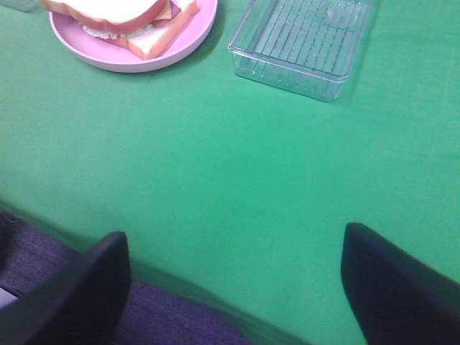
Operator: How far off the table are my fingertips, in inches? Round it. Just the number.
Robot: 9
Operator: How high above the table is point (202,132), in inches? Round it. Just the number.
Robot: 0
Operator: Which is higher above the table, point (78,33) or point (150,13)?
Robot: point (150,13)
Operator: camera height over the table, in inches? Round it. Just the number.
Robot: 13
